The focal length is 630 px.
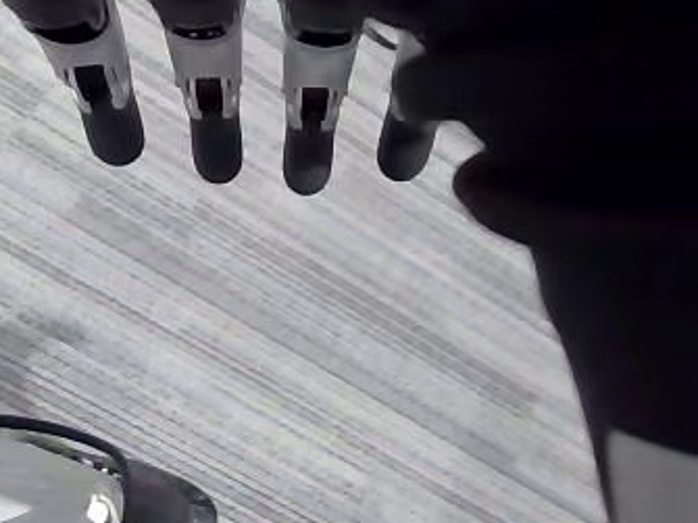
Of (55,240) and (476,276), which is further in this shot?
(476,276)

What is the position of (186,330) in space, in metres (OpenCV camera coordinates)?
(-0.156, 0.067, 0.587)

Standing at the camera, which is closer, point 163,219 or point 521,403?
point 163,219

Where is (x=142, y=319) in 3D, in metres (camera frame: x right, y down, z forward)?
(-0.195, 0.056, 0.571)

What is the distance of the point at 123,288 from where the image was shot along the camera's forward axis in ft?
1.88

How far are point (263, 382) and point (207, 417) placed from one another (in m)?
0.07

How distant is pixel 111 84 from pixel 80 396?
450 millimetres

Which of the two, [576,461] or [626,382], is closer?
[626,382]

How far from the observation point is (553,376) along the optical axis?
76.1 cm

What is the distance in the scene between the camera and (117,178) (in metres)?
0.60

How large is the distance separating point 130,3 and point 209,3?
2.079 feet

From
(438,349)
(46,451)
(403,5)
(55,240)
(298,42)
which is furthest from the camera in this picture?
(438,349)

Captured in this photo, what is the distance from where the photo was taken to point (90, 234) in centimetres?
57.2

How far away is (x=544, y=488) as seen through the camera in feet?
2.33

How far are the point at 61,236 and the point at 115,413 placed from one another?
0.17 meters

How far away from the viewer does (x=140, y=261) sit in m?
0.59

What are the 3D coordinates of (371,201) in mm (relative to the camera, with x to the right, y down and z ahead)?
(26, -69, 727)

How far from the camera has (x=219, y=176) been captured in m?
0.20

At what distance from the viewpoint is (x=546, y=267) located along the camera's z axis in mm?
75

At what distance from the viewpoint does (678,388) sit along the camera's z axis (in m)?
0.07

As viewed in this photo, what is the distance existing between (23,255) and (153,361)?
153 millimetres

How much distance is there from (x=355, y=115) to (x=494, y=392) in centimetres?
36.0

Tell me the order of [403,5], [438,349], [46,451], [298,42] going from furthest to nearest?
[438,349] → [46,451] → [298,42] → [403,5]
